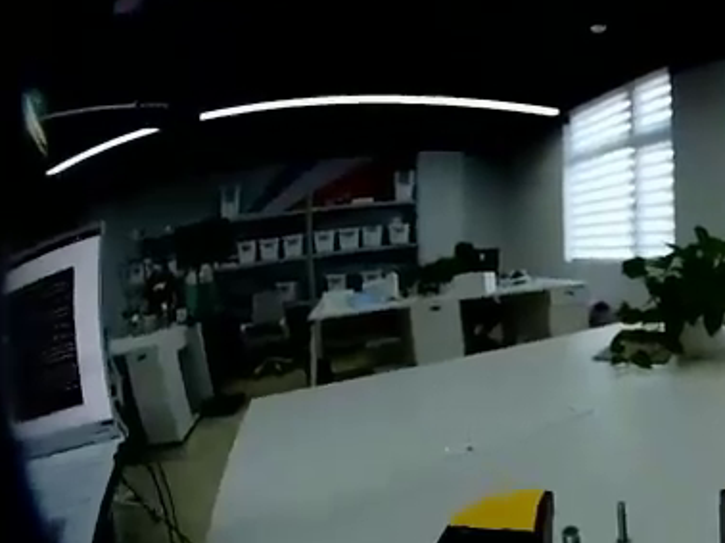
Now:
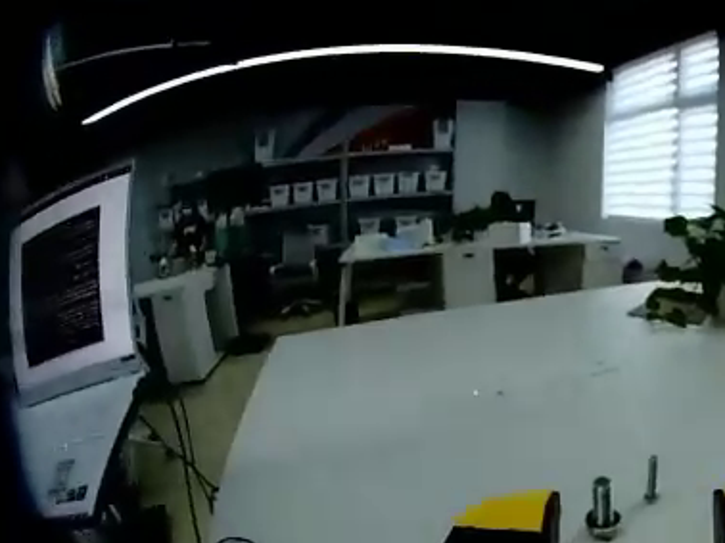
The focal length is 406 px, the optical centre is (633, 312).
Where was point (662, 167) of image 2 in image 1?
[621, 208]
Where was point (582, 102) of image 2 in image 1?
[539, 148]
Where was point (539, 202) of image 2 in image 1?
[503, 250]
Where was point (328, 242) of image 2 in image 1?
[297, 299]
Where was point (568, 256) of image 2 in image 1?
[534, 303]
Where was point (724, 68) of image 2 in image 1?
[676, 103]
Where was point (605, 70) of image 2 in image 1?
[560, 113]
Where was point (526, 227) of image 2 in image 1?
[491, 276]
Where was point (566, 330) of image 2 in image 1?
[533, 380]
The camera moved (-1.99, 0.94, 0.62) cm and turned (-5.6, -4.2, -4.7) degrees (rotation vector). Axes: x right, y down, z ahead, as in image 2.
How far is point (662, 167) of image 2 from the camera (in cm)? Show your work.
Same point in image 1: (621, 208)
Lens distortion: small
Without the rotation = (621, 208) rotated by (5.6, 4.2, 4.7) degrees = (661, 165)
Shift in y = 165 - 167 = -2 px, too small to triangulate
Depth by eye ≈ 391.6 cm
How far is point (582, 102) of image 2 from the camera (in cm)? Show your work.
Same point in image 1: (539, 148)
Lens distortion: too large to triangulate
Depth by eye ≈ 501.5 cm
